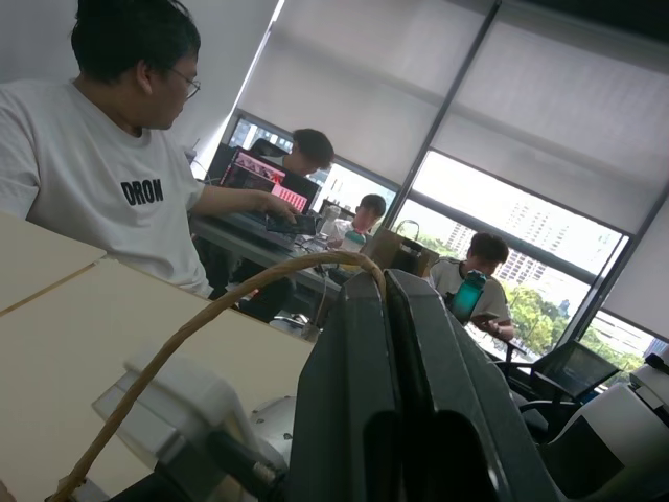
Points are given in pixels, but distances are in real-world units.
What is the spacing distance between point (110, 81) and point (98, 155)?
14.9 cm

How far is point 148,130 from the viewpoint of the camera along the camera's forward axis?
2.978 ft

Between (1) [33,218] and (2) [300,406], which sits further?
(1) [33,218]

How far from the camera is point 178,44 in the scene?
0.813 metres

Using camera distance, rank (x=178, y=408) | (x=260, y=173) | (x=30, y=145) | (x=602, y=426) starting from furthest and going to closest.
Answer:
(x=260, y=173)
(x=30, y=145)
(x=602, y=426)
(x=178, y=408)

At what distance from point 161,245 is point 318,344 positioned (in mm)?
969

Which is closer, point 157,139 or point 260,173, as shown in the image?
point 157,139

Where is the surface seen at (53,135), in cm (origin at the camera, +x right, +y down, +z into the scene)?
(-49.7, -21.5, 73.9)

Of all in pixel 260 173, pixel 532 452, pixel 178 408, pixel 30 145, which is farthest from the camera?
pixel 260 173

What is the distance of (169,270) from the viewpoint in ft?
3.220

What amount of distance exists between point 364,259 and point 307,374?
29mm

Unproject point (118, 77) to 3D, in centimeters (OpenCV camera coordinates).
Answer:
(-41.5, -34.7, 80.5)

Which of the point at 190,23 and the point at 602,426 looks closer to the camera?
the point at 602,426

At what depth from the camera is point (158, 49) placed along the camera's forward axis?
2.611 feet

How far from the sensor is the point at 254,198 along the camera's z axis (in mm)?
1286

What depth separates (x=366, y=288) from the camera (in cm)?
8.0

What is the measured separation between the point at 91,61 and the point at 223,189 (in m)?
0.504

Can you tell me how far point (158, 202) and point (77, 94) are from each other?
0.260 metres

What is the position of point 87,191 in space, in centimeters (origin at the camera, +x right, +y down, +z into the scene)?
(-46.8, -12.1, 79.3)

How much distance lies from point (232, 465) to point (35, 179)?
770 millimetres

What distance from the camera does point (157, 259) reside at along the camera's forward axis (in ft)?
3.103

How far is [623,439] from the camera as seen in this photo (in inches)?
10.26

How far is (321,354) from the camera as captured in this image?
73 millimetres
